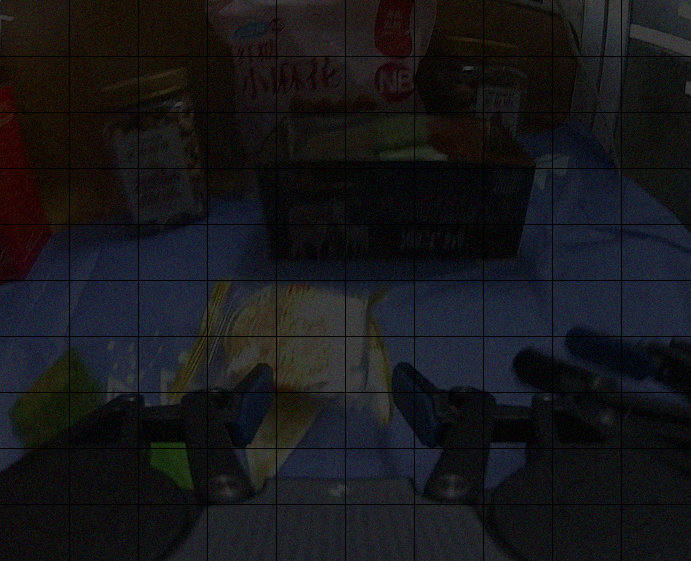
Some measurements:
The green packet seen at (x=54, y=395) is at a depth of 177 millimetres.
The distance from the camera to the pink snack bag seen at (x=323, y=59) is 325 millimetres.
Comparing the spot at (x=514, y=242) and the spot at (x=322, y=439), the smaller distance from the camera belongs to the spot at (x=322, y=439).
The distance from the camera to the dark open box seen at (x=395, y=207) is 269 millimetres.
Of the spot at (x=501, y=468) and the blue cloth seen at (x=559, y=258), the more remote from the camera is the blue cloth seen at (x=559, y=258).
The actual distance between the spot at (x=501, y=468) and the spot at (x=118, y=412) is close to 160 millimetres.
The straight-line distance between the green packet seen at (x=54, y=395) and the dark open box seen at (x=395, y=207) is 263 millimetres.
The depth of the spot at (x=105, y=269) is 295 millimetres.
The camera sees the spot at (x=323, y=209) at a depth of 272 millimetres.
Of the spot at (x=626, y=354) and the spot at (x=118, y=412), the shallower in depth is the spot at (x=118, y=412).
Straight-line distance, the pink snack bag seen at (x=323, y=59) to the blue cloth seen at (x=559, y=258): 278 millimetres.
